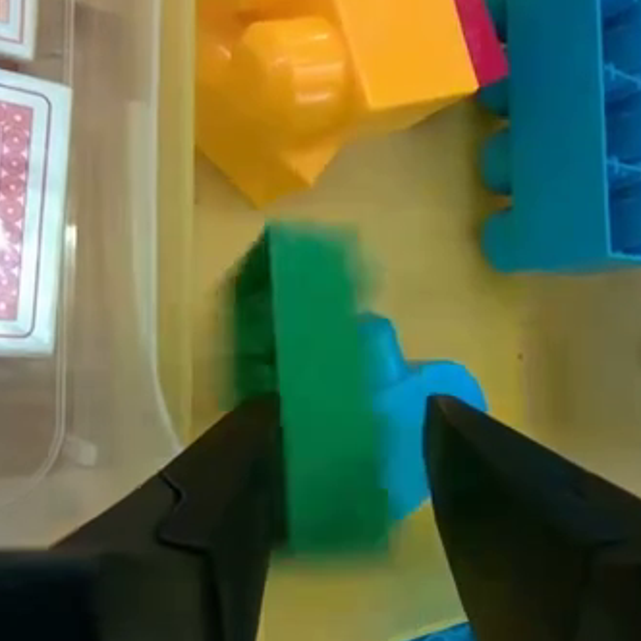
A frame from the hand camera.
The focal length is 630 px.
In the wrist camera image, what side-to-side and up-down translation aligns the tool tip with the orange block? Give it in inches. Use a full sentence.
The alignment correction needed for the orange block in the gripper frame is 0.1 inches left and 2.5 inches up.
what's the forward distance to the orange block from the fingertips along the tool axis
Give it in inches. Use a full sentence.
For the fingertips to be even with the orange block, the arm must advance 2.3 inches.
